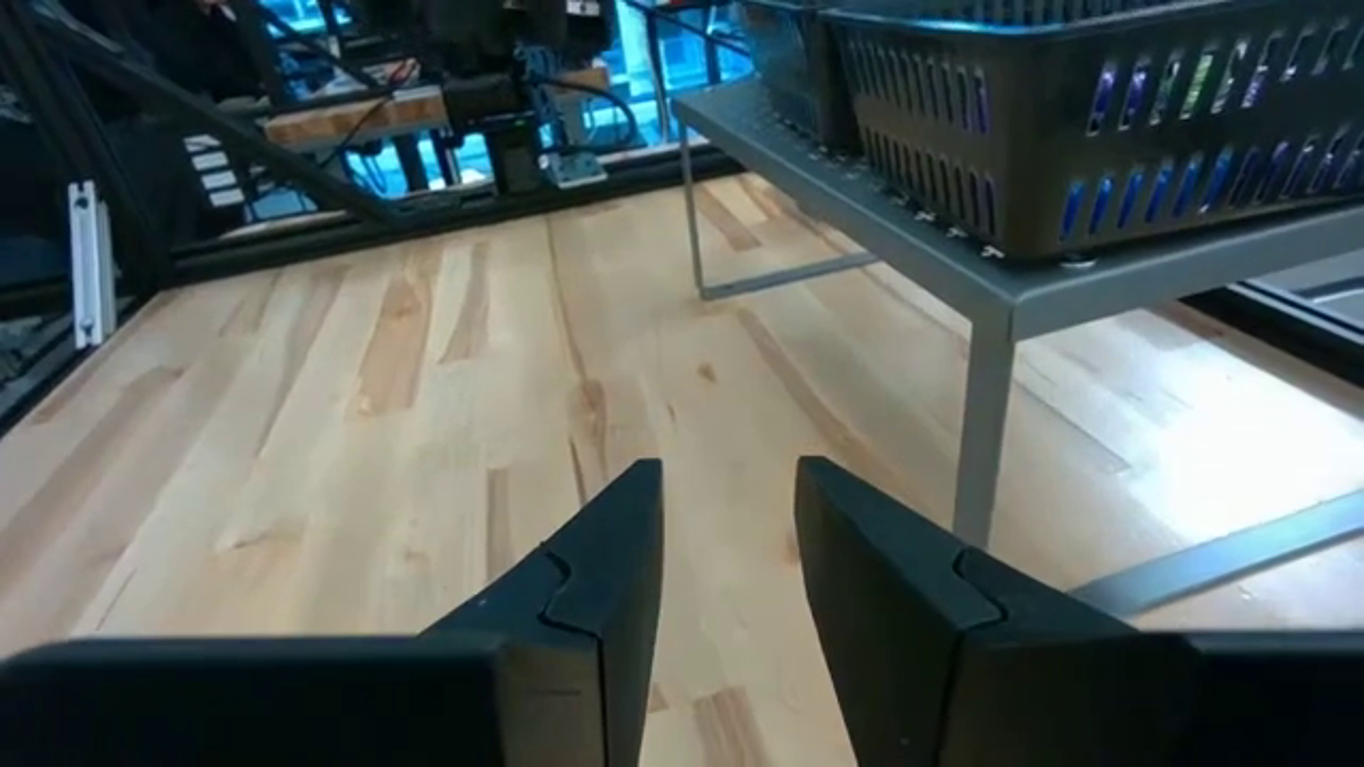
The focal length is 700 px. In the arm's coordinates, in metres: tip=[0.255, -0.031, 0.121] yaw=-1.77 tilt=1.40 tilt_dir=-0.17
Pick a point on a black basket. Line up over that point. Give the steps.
Black basket: at (1092, 135)
Going straight down, the gripper lands: below the image
Offset right in the image ≈ 0.081 m
Offset up in the image ≈ 0.062 m
Image right, in the arm's axes = (cos(yaw), sin(yaw)) = (cos(-1.77), sin(-1.77)) = (-0.198, -0.980)
Image up, in the arm's axes = (-sin(yaw), cos(yaw)) = (0.980, -0.198)
Move = offset right × image right + offset up × image up = 0.081 × (-0.198, -0.980) + 0.062 × (0.980, -0.198) = (0.045, -0.092) m
New position = tip + move = (0.255, -0.031) + (0.045, -0.092) = (0.300, -0.123) m
Length of the move = √(0.045² + (-0.092)²) = 0.102 m
Lined up already (within 0.02 m)? 0.102 ≥ 0.02, so no
